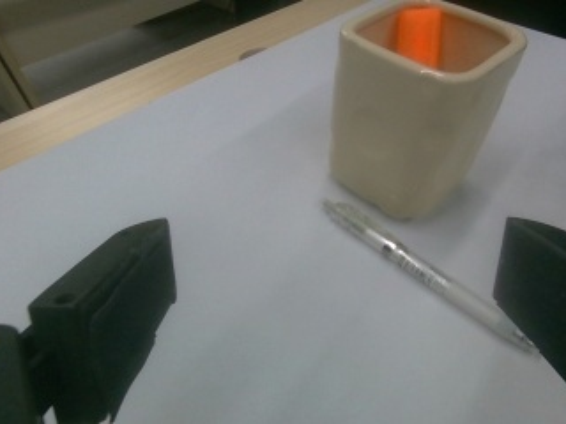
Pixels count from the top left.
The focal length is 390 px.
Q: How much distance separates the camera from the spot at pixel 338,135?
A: 23.9cm
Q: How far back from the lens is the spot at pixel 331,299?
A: 21.8cm
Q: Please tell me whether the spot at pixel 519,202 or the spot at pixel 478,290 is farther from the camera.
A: the spot at pixel 519,202
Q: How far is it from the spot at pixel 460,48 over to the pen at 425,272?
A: 13.8cm
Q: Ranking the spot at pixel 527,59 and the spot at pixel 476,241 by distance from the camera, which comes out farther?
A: the spot at pixel 527,59
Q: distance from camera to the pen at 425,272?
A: 21.9cm
